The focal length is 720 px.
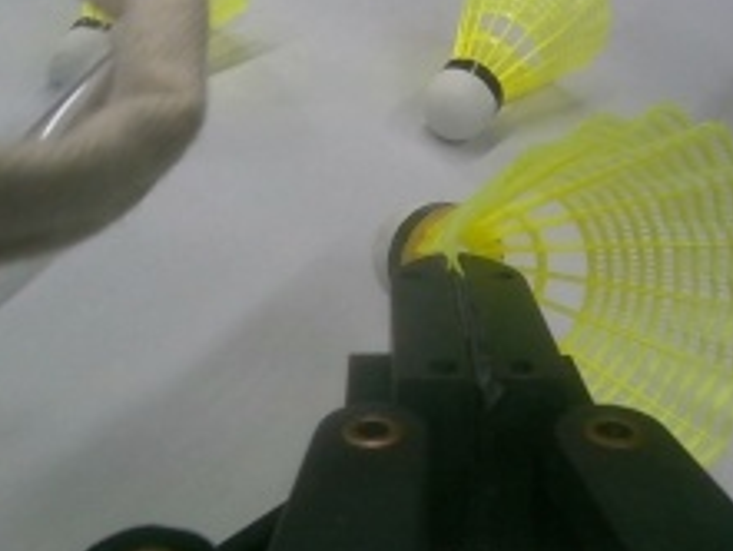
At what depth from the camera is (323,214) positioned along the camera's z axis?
9.15 inches

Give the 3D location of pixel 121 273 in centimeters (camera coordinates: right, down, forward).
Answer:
(-6.9, 0.0, 20.2)

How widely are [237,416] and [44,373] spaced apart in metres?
0.048

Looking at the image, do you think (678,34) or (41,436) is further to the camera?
(678,34)

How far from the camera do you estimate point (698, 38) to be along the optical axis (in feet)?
1.231

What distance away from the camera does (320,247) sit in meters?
0.222

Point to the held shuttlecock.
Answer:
(655,273)

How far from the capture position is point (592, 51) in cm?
28.6

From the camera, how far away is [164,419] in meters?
0.172

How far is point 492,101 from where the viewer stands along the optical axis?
259 mm

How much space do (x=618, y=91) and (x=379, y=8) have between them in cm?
11.8

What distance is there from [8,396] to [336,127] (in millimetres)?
147

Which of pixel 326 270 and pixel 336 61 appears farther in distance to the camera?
pixel 336 61

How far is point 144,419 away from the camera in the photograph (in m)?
0.171

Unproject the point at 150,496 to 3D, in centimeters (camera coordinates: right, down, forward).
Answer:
(-4.7, 4.9, 15.9)

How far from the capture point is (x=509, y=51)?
265mm

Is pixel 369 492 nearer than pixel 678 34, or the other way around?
pixel 369 492

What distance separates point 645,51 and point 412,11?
0.118 meters
